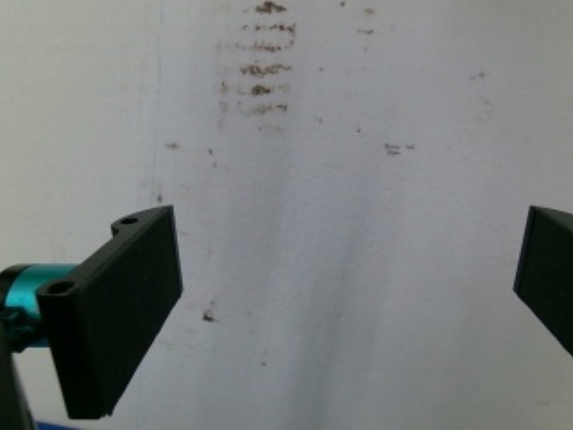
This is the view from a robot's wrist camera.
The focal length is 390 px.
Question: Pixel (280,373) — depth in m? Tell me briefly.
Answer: About 0.231 meters.

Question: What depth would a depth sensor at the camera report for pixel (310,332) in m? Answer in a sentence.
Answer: I'd say 0.226 meters.

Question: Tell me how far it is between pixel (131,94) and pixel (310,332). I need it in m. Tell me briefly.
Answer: Straight line: 0.174 meters.

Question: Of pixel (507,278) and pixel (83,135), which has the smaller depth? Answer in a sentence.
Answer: Pixel (507,278) is nearer.

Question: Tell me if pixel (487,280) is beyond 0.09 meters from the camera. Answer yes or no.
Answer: yes

